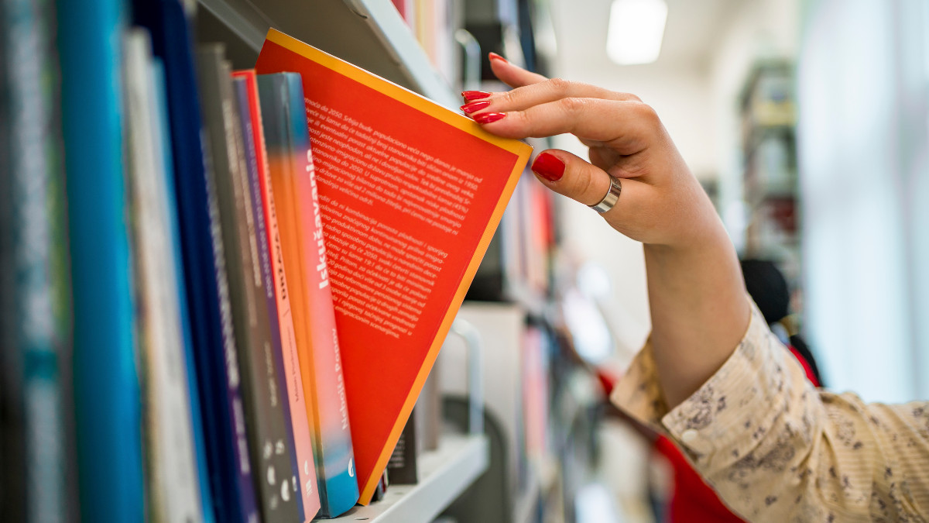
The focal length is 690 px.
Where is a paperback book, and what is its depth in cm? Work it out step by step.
Location: (393, 230)
Edges: (367, 501), (385, 81)
Apparent size = sqrt((385 - 367)^2 + (501 - 81)^2) = 420 px
Real size: about 20.7 cm
Depth = focal length * real size / apparent size = 690 * 20.7 / 420 = 34.0 cm
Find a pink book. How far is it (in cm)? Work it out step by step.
Location: (285, 315)
Edges: (251, 70), (311, 517)
Apparent size = sqrt((311 - 251)^2 + (517 - 70)^2) = 451 px
Real size: about 20.3 cm
Depth = focal length * real size / apparent size = 690 * 20.3 / 451 = 31.1 cm
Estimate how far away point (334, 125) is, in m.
0.339
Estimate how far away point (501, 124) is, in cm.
32.9
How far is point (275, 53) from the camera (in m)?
0.337
